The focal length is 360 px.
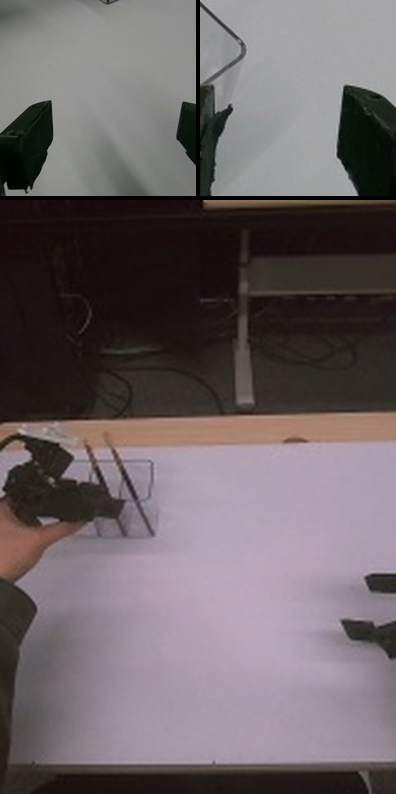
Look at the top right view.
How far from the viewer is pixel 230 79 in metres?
0.171

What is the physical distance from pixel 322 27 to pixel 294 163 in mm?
121

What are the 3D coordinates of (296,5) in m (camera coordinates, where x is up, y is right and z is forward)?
(0.078, -0.002, 0.303)

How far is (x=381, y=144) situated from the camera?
82 millimetres

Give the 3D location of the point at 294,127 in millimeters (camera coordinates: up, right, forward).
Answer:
(-21, -3, 251)

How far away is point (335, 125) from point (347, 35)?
8.5 cm

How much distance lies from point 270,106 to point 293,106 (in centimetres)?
1.7

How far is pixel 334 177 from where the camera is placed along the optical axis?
243mm

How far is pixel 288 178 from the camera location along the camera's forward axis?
9.16 inches

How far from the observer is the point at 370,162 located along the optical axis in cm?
8.7

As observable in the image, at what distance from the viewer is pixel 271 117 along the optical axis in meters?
0.249

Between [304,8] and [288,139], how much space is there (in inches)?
4.69

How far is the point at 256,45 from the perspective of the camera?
27.3cm

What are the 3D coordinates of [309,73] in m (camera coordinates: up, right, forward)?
(0.019, 0.008, 0.275)

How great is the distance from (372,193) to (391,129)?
0.053ft

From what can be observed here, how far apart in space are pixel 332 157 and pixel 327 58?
0.081 metres

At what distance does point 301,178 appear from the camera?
235 millimetres

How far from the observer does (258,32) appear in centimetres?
27.9
